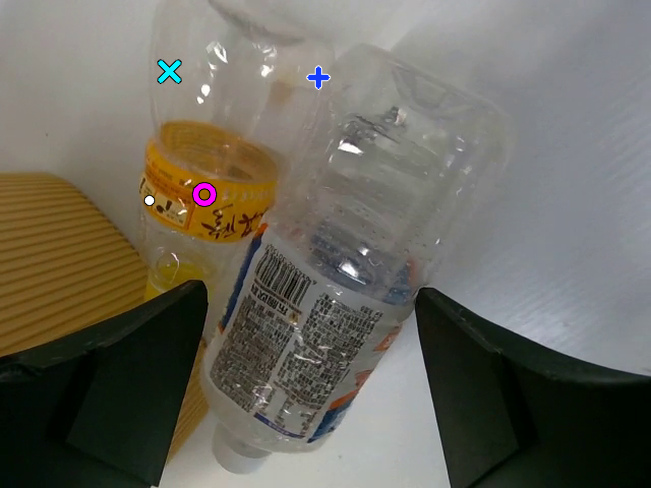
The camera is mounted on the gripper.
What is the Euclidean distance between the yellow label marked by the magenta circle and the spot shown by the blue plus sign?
7.5 cm.

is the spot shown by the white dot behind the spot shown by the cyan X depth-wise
No.

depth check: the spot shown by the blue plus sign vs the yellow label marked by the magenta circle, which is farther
The spot shown by the blue plus sign.

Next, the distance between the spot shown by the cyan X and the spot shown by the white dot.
8.4 cm.

